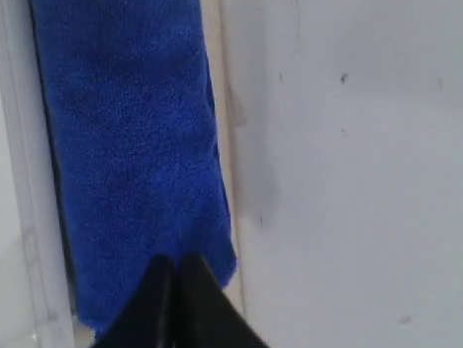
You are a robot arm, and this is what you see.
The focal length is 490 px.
how far in front of the tool tip is the blue cloth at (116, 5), along the approach
7.5 centimetres
need the TCP aimed at the blue cloth, camera frame up or down?
Up
What direction, left or right, puts the gripper in line with the blue cloth?
Left
